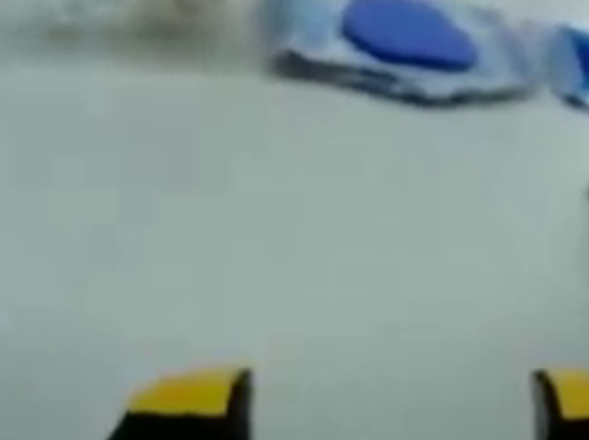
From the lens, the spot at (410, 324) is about 7.6 inches away.
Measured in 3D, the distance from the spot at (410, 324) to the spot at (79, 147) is 6.3 inches.
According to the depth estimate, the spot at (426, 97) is 11.1 inches from the camera.
